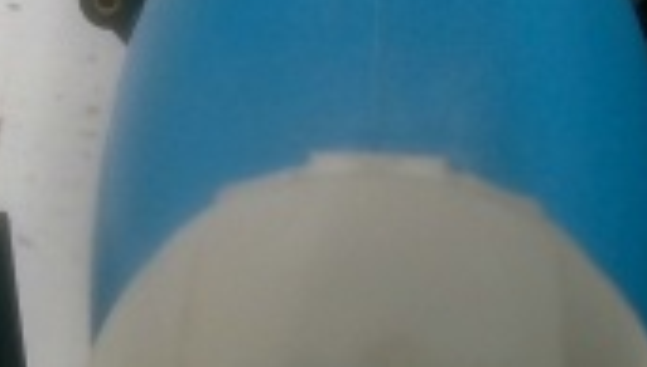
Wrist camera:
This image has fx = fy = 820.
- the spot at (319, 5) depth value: 56 millimeters
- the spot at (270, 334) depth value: 42 millimeters
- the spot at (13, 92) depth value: 351 millimeters
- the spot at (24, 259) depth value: 349 millimeters
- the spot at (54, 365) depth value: 347 millimeters
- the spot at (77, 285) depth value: 349 millimeters
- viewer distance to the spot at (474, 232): 46 millimeters
